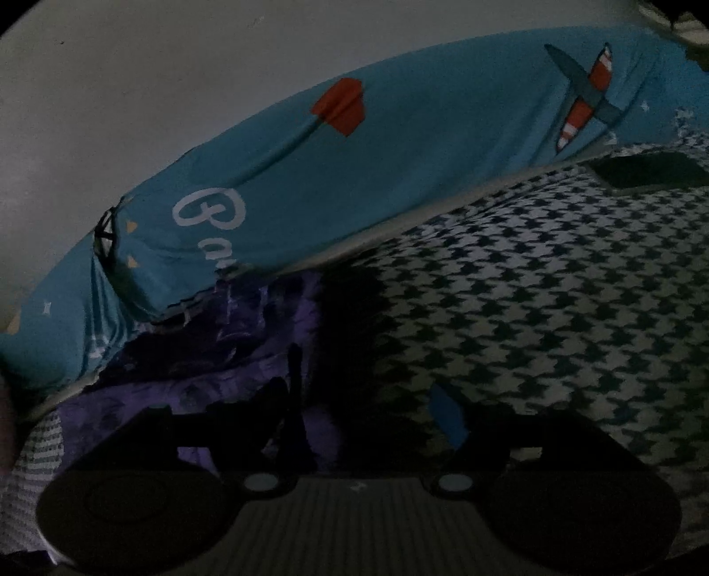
Pixel (427, 426) appears at a camera distance of 166 millimetres.
As the crow flies, pixel (399, 250) to pixel (225, 279) is 187 millimetres.
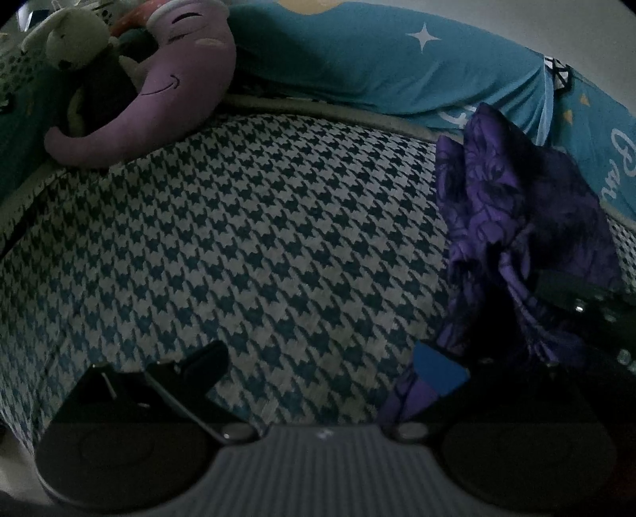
Pixel (404, 309) appears at a camera distance of 207 millimetres.
As the crow flies, pixel (117, 294) to pixel (319, 156) is 243 millimetres.
